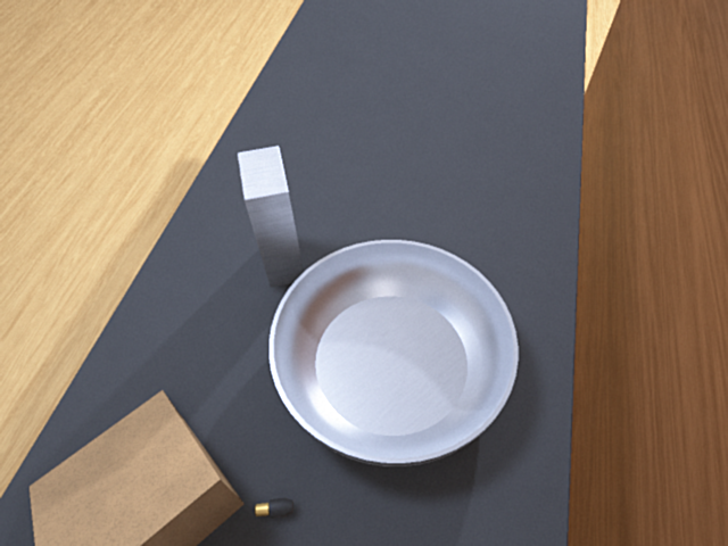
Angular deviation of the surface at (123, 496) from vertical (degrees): 59°
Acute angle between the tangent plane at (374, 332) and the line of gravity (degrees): 90°
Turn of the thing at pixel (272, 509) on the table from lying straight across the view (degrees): 6°
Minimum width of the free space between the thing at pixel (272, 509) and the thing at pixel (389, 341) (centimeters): 5.9 cm
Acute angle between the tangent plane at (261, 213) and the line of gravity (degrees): 0°
